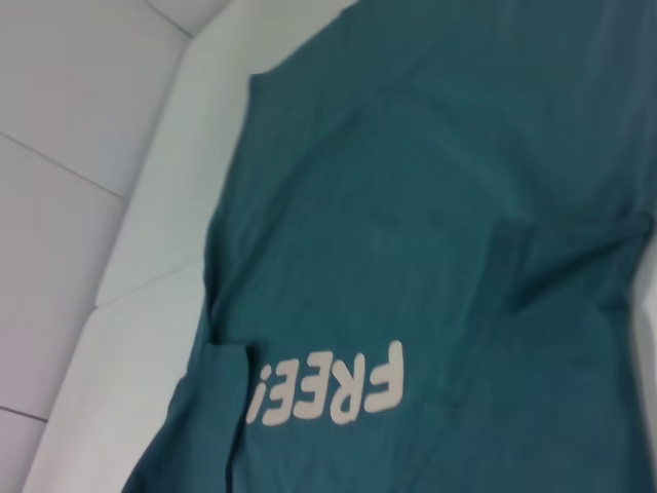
Query: Could you check which is nearer to the camera, the point at (442, 220) or the point at (551, 469)?
Result: point at (551, 469)
Query: Tell me which of the point at (236, 290) and the point at (574, 103) is more distant from the lens.
Result: point at (236, 290)
Query: I need to know: is the point at (148, 70) over 60 cm from the camera? True or false?
Result: true
Query: What's the 3D distance the point at (442, 220) to the point at (292, 387), in cm?
Result: 18
Query: Depth ordering question: the point at (292, 387) in front of the point at (188, 57) relative to the camera? True or false?
Result: true
Query: What's the spatial distance between the point at (574, 103) and the point at (148, 70), in cm?
Result: 96
Query: Based on this photo, what's the distance between the point at (551, 469) and the point at (188, 57), in cm?
Result: 112
